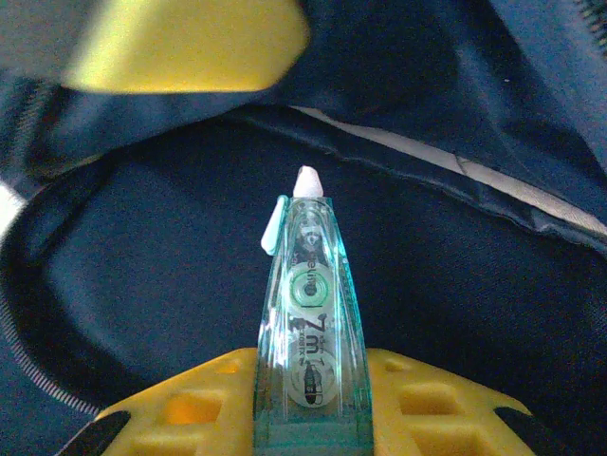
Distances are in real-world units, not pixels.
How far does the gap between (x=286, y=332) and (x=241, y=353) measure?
0.017 meters

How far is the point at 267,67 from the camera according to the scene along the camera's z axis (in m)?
0.071

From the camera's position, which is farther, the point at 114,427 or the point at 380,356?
the point at 380,356

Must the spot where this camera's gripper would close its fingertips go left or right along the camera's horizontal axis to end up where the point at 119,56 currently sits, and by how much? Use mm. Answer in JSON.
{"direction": "left", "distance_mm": 27}

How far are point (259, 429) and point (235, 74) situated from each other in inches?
2.60

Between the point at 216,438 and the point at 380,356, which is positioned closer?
the point at 216,438

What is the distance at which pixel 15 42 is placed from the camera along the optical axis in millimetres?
47

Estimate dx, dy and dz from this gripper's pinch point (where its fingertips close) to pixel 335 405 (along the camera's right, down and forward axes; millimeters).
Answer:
(4, -2, -23)

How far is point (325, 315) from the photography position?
0.257ft

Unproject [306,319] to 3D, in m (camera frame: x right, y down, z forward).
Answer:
(0.000, 0.019, 0.077)

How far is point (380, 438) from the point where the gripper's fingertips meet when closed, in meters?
0.037

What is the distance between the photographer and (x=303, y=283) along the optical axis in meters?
0.081

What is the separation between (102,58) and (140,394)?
5.8 cm

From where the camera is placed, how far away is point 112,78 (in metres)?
0.052

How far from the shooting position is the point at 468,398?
6.6 centimetres

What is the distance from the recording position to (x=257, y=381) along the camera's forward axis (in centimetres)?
7.5

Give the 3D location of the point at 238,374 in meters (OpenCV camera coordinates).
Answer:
(-0.014, 0.031, 0.077)

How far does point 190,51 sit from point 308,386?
62mm

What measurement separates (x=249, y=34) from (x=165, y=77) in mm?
16

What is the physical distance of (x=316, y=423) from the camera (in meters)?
0.068

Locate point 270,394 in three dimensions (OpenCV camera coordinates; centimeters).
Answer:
(-0.7, 3.2, 7.2)

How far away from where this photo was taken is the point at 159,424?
0.060 m
